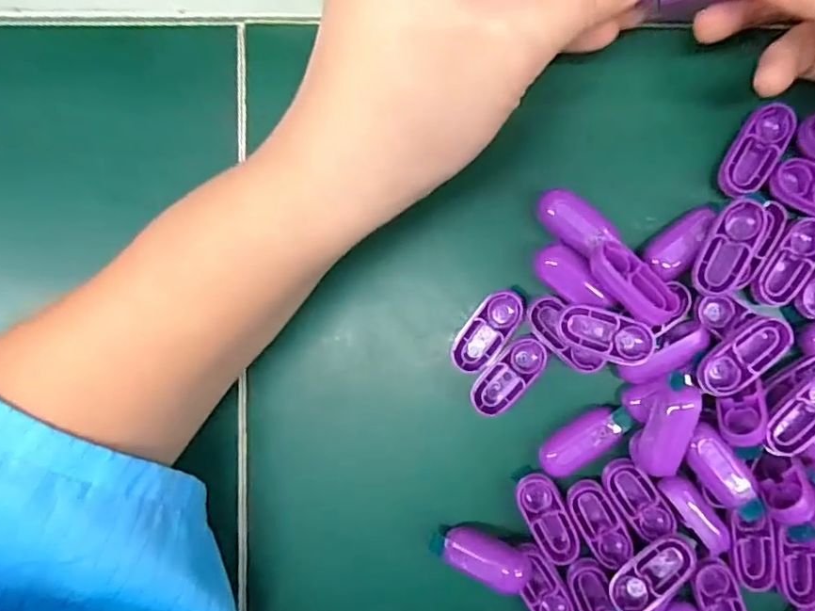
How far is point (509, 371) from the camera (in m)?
0.206
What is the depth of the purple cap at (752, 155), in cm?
19.9
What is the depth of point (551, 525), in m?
0.207
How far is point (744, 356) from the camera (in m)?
0.190
